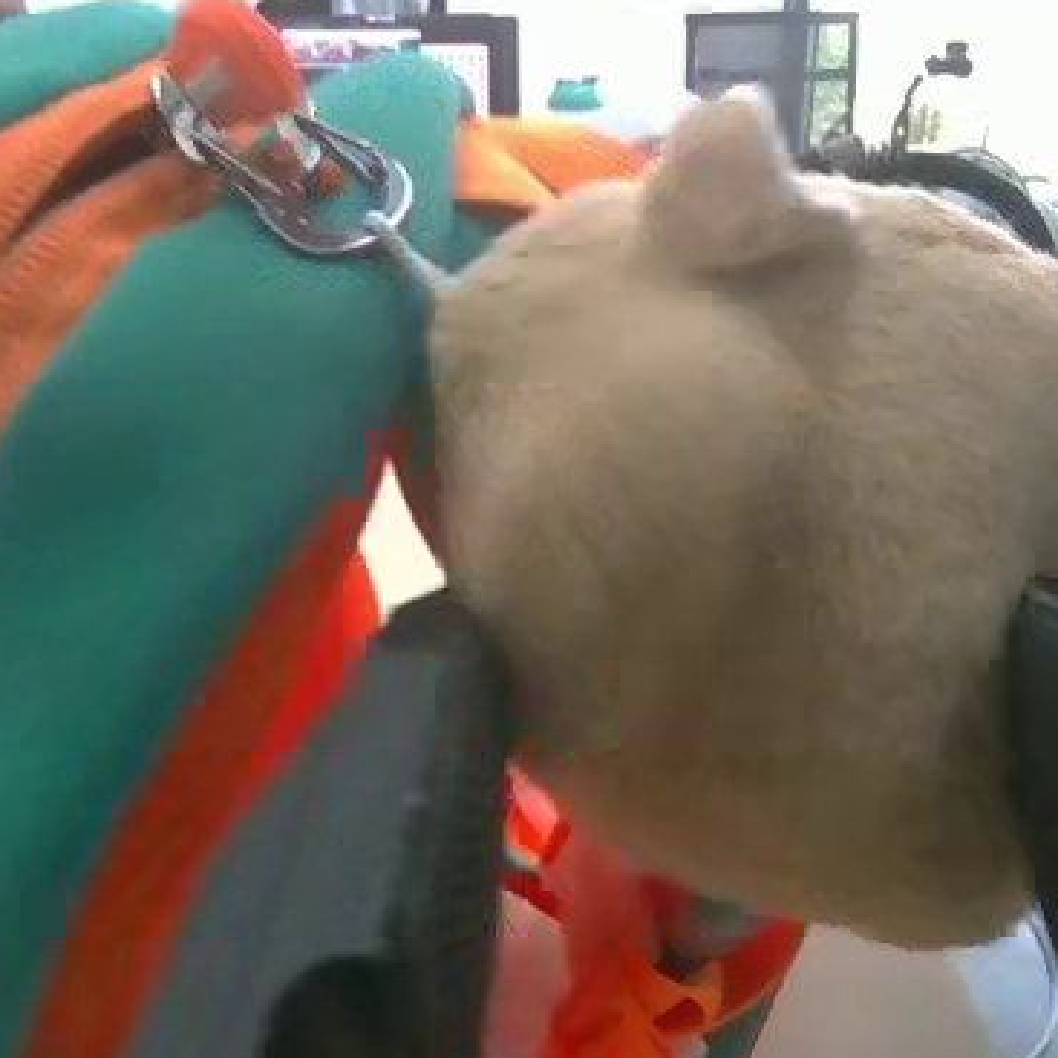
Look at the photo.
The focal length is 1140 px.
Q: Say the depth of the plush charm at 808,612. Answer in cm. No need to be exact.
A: 9 cm
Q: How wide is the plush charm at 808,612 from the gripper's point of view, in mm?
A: 50 mm
